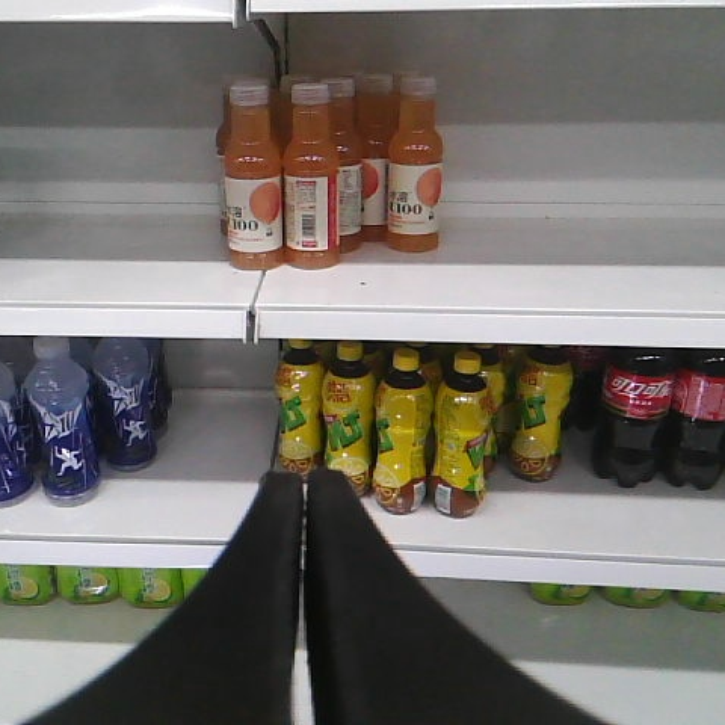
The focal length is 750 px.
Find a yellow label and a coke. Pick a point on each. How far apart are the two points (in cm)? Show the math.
Yellow label: at (298, 381), depth ≈ 90.5 cm
Coke: at (638, 381), depth ≈ 88.8 cm
Offset across the image ≈ 40.2 cm
Depth offset = 90.5 - 88.8 = 1.7 cm
Total distance = √(offset across the image² + depth offset²) = √(40.2² + 1.7²) = 40.2 cm
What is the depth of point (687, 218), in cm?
99.3
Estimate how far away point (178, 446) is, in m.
1.053
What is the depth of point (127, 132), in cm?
102.1
